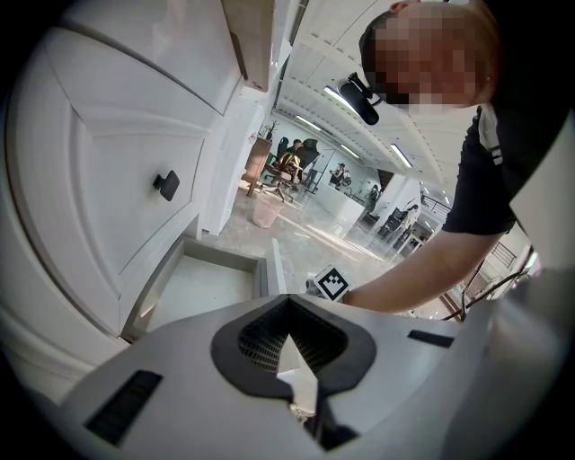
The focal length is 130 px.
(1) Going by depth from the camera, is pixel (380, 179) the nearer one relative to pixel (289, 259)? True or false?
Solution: false
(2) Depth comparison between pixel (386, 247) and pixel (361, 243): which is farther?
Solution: pixel (386, 247)
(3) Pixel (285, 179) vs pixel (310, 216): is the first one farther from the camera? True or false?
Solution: false
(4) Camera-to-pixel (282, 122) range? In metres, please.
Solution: 4.72
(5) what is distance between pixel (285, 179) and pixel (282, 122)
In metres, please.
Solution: 4.37
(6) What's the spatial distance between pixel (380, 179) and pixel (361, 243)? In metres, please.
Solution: 4.66
